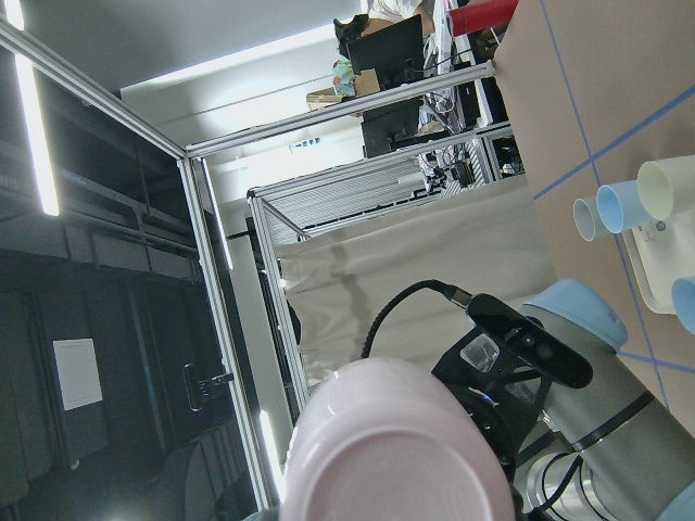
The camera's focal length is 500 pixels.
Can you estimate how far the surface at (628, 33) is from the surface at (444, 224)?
122.2 cm
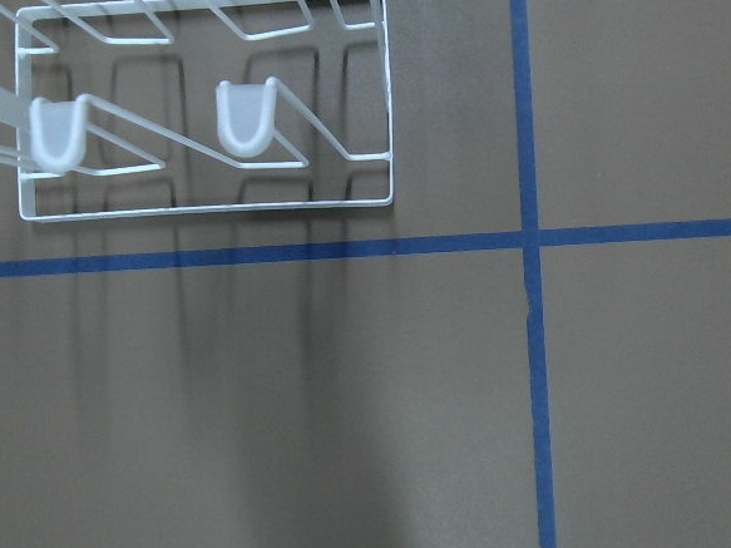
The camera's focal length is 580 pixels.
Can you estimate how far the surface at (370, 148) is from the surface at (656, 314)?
19.5 cm
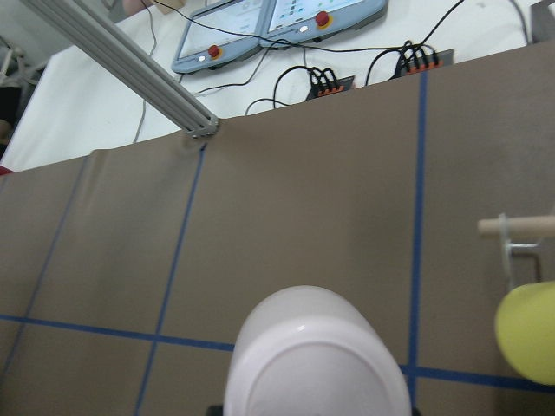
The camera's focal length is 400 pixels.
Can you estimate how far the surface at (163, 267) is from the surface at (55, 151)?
89.1 cm
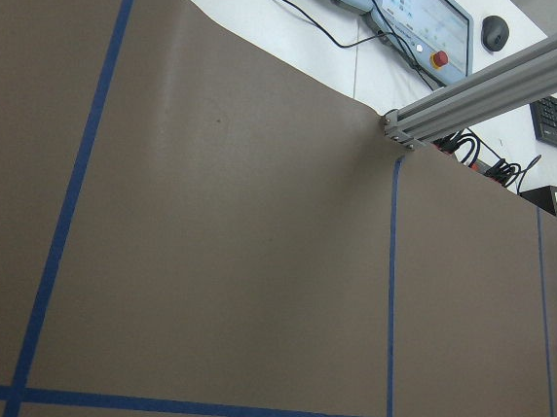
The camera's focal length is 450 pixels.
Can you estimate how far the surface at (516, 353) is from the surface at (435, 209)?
27.3 cm
